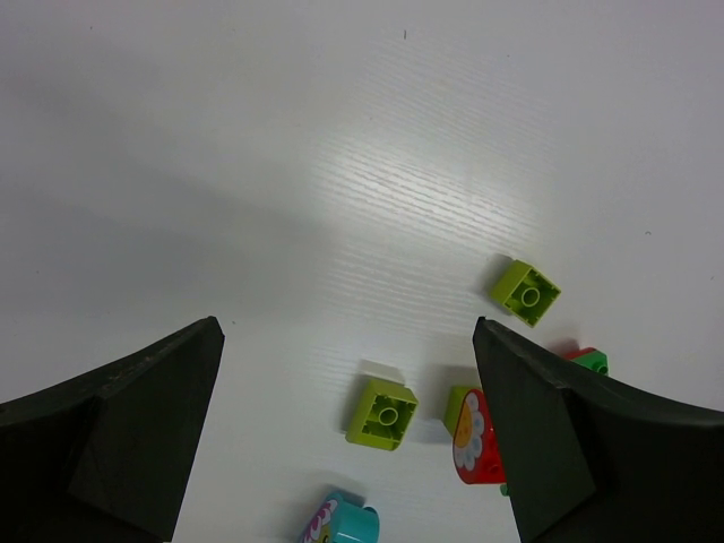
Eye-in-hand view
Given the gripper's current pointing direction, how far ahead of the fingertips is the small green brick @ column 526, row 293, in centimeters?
Around 9.7 centimeters to go.
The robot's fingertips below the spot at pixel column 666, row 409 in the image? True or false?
False.
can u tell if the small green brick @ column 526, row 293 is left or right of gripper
I'm going with right.
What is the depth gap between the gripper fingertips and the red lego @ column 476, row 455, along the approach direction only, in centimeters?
It's 0.7 centimeters.
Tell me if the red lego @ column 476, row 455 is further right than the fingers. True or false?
True.
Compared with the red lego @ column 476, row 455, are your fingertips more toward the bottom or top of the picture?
The fingertips are closer to the top edge than the red lego @ column 476, row 455.
